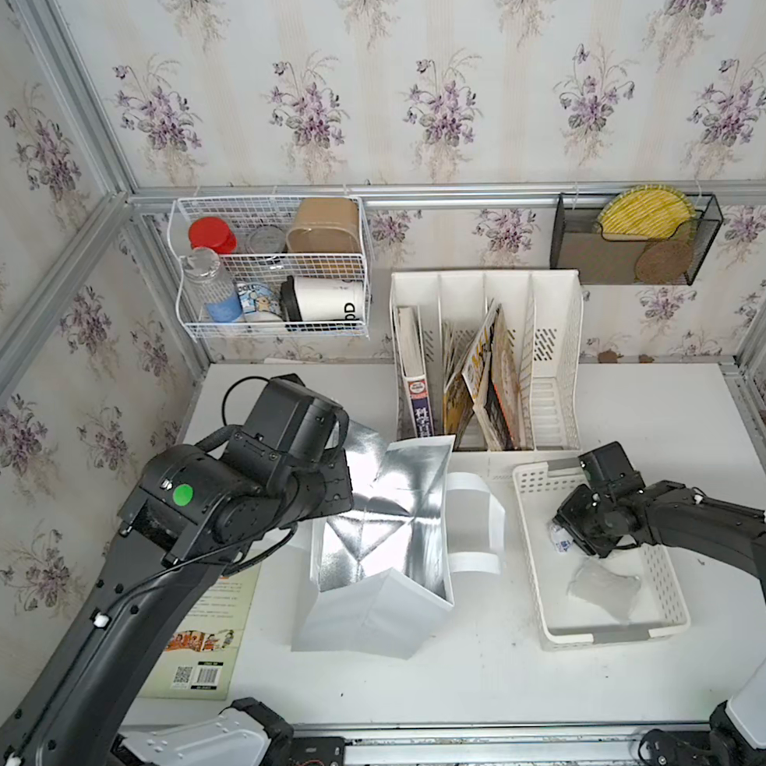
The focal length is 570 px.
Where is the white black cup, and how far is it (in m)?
(305, 298), 0.951 m
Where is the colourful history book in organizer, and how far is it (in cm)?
(504, 419), 95.4 cm
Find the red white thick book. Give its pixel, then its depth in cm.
(416, 379), 86.3 cm
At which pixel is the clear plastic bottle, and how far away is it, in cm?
(217, 294), 92.9 cm
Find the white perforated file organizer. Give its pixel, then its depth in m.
(485, 355), 0.956 m
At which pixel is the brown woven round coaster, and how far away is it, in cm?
(667, 260), 98.3 cm
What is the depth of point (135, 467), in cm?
101.3
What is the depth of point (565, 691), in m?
0.817
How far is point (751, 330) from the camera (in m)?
1.207
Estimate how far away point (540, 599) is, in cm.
81.0
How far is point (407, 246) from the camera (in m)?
1.072
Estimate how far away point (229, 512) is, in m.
0.389
